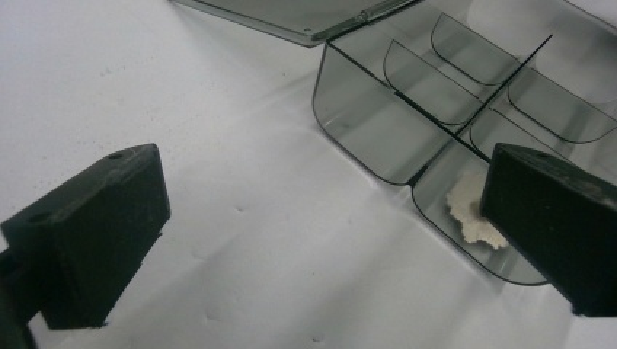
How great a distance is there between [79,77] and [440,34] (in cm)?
22.1

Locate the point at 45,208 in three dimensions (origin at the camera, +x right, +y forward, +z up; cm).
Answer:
(-4.4, 5.3, -0.6)

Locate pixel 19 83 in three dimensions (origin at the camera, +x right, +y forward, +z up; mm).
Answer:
(-127, 138, 40)

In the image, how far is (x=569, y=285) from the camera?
0.061 meters

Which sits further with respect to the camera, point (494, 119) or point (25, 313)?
point (494, 119)

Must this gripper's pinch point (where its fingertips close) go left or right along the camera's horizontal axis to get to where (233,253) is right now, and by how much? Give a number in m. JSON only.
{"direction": "left", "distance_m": 0.032}

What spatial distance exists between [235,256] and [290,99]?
8.8 cm

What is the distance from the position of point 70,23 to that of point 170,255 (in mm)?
143

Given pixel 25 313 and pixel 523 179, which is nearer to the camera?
pixel 25 313

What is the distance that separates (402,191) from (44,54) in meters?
0.183

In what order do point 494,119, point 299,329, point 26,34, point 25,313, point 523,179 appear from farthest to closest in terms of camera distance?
point 494,119 → point 26,34 → point 299,329 → point 523,179 → point 25,313

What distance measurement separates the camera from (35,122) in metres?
0.129

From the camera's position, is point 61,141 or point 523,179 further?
point 61,141

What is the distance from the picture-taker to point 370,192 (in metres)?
0.145

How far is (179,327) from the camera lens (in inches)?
3.93

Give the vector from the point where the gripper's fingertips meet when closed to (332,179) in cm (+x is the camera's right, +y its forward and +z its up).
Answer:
(0.6, 3.7, -0.7)

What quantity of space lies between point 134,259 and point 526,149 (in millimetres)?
97

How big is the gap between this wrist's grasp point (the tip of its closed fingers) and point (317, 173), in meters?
0.037

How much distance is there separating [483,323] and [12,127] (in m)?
0.202

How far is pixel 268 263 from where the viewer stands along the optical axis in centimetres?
11.7

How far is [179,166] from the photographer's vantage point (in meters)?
0.132

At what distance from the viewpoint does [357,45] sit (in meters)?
0.147

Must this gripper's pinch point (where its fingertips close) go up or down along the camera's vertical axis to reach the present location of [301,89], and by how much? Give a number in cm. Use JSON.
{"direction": "up", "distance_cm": 4.2}

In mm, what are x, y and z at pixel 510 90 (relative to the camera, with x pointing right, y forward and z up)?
(137, 213, 57)

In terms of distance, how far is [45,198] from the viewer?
56mm

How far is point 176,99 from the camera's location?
5.97 inches

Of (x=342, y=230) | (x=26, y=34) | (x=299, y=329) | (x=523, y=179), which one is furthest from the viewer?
(x=26, y=34)
